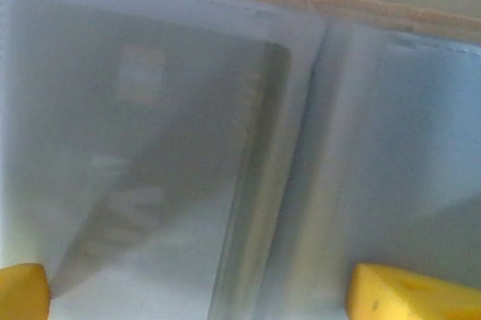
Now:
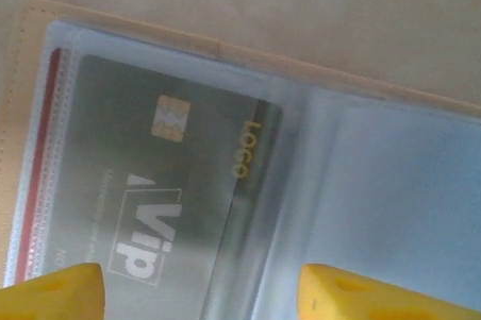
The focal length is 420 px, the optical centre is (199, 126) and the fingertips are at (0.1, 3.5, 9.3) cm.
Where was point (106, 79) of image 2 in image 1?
[49, 26]
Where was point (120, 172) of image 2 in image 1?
[81, 151]
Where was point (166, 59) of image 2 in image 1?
out of view
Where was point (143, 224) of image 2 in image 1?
[117, 217]
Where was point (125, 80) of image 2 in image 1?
[74, 26]
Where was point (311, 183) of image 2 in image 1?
[332, 150]
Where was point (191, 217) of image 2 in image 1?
[177, 203]
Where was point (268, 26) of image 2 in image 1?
out of view
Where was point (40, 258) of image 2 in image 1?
out of view
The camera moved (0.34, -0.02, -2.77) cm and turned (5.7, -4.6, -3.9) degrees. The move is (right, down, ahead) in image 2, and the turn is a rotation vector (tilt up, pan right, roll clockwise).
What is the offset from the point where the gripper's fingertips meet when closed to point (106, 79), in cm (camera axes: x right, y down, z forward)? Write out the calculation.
Same point in image 1: (49, 26)
Lens distortion: small
With the camera's turn undone = (49, 26) rotated by (-5.7, 4.6, 3.9) degrees = (94, 63)
Disparity in y = 63 − 79 = -16 px
Pixels from centre = 63 − 126 = -63 px
Depth = (focal length × move down − pixels from centre × move ahead) ÷ disparity = (420 × (-0.02) − (-63) × (-2.77)) ÷ (-16) = (-8.4 − 174.51) ÷ (-16) = -182.91 ÷ (-16) = 11.4 cm
Right of the camera = (x − centre x) × depth ÷ focal length = (106 − 199) × 11.4 ÷ 420 = -2.5 cm
Down from the camera = (y − centre y) × depth ÷ focal length = (79 − 126) × 11.4 ÷ 420 = -1.3 cm
Offset = (right, down, depth) − fingertips = (-2.5, -1.3, 11.4) − (0.1, 3.5, 9.3) = (-2.6, -4.8, 2.1) cm
If I closed now, would that point be between the fingertips? no
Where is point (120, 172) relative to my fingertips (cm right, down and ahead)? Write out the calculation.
Same point in image 1: (81, 151)
Lens distortion: small
With the camera's turn undone = (81, 151) rotated by (-5.7, 4.6, 3.9) degrees = (113, 186)
Disparity in y = 186 − 172 = 14 px
Pixels from centre = 186 − 126 = 60 px
Depth = (focal length × move down − pixels from centre × move ahead) ÷ disparity = (420 × (-0.02) − 60 × (-2.77)) ÷ 14 = (-8.4 − (-166.2)) ÷ 14 = 157.8 ÷ 14 = 11.3 cm
Right of the camera = (x − centre x) × depth ÷ focal length = (120 − 199) × 11.3 ÷ 420 = -2.1 cm
Down from the camera = (y − centre y) × depth ÷ focal length = (172 − 126) × 11.3 ÷ 420 = 1.2 cm
Offset = (right, down, depth) − fingertips = (-2.1, 1.2, 11.3) − (0.1, 3.5, 9.3) = (-2.2, -2.3, 2.0) cm
If I closed now, would that point be between the fingertips? no
